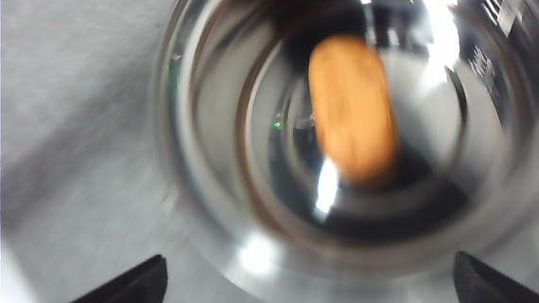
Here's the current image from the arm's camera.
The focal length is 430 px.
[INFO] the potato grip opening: 0.048 m
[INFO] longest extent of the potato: 0.101 m
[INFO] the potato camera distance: 0.256 m
